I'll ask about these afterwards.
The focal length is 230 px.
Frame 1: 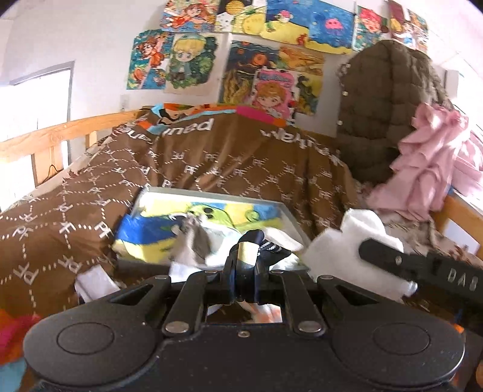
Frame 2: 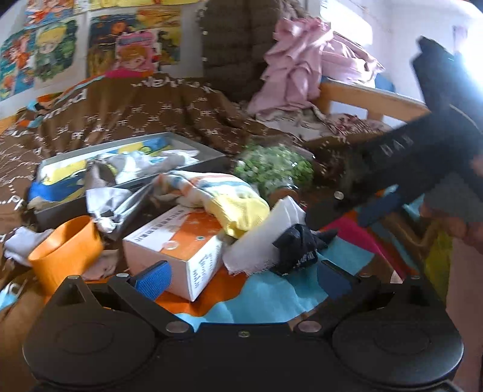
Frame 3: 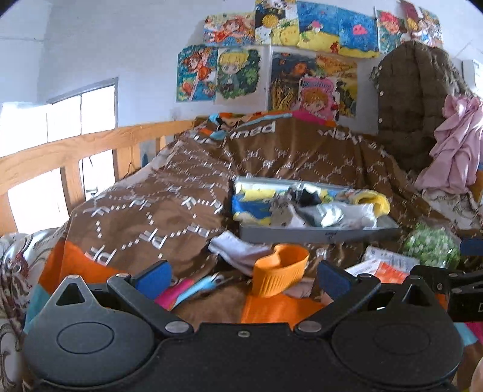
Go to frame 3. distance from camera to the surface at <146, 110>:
1293 mm.
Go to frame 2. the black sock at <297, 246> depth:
219 mm.
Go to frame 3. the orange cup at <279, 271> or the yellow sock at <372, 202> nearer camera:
The orange cup.
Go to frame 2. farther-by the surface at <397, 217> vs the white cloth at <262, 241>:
34 mm.
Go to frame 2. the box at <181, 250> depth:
180 mm.
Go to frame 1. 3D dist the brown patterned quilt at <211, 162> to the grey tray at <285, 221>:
269 mm.
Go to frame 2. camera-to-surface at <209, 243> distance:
200 mm.
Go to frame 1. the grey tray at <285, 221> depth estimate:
554 mm.
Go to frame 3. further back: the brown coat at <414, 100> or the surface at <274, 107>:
The surface at <274, 107>.
